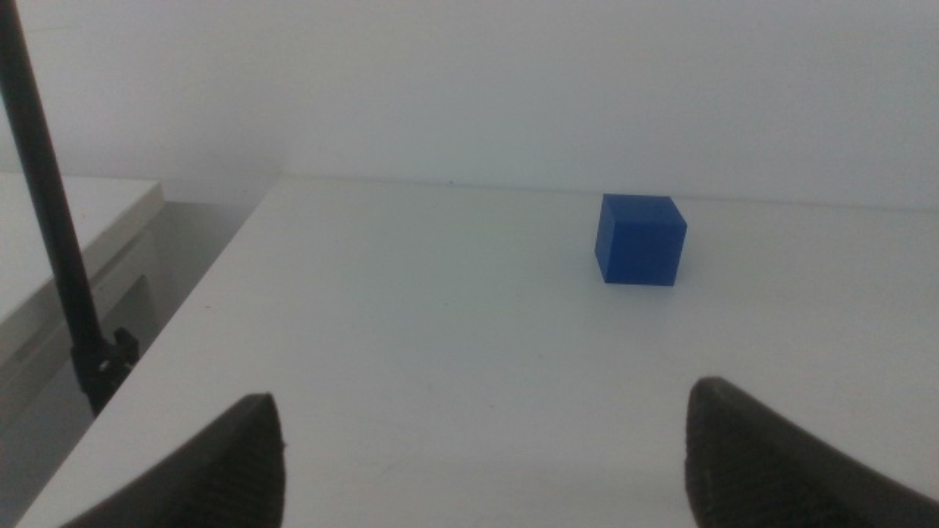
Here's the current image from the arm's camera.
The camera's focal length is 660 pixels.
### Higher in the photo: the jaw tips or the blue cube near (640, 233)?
The blue cube near (640, 233)

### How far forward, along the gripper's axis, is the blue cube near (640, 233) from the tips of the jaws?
About 0.339m

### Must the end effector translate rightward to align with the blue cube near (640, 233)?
Yes

